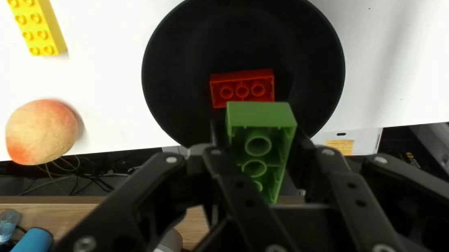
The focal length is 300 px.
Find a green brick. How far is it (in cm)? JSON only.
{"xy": [261, 115], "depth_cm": 15.0}
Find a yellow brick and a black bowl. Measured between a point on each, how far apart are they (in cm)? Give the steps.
Yellow brick: pixel (35, 21), depth: about 29.0 cm
Black bowl: pixel (178, 60), depth: about 29.2 cm
Difference across the image: about 14.4 cm
Depth difference = 29.2 - 29.0 = 0.2 cm
Total distance = sqrt(difference across the image^2 + depth difference^2) = sqrt(14.4^2 + 0.2^2) = 14.4 cm
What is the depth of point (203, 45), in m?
0.297
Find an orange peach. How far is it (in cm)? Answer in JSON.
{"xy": [41, 132], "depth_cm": 32.5}
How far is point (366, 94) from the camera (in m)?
0.315
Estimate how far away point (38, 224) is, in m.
0.696
